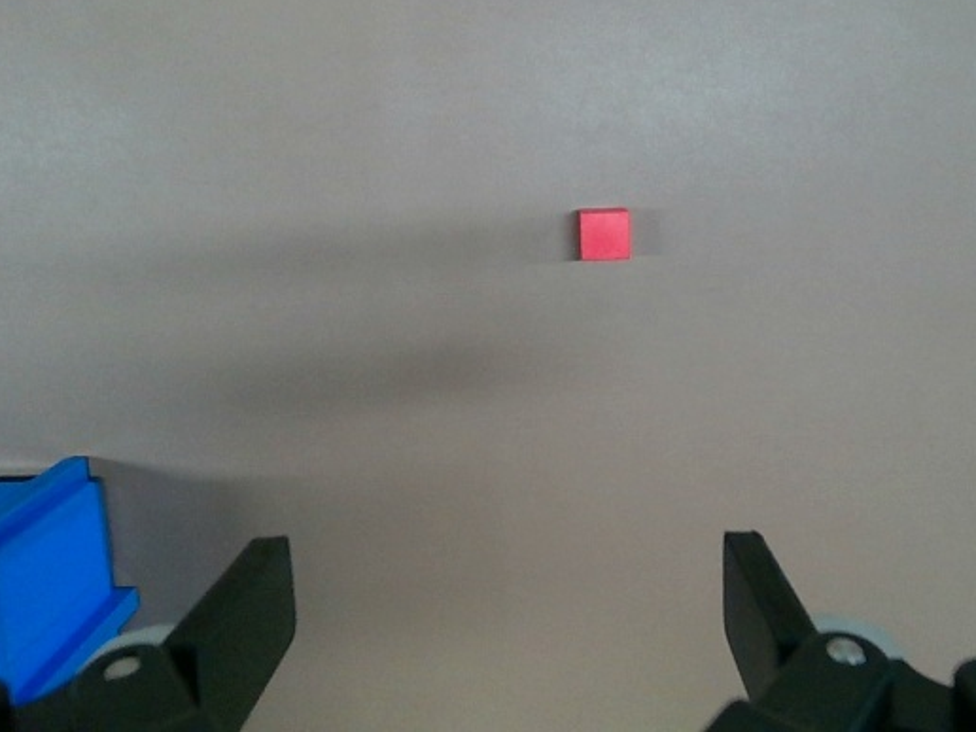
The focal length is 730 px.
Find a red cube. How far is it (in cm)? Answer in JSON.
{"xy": [604, 229], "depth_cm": 52.4}
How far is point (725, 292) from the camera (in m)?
0.56
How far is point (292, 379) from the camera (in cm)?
57.2
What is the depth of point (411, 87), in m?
0.53
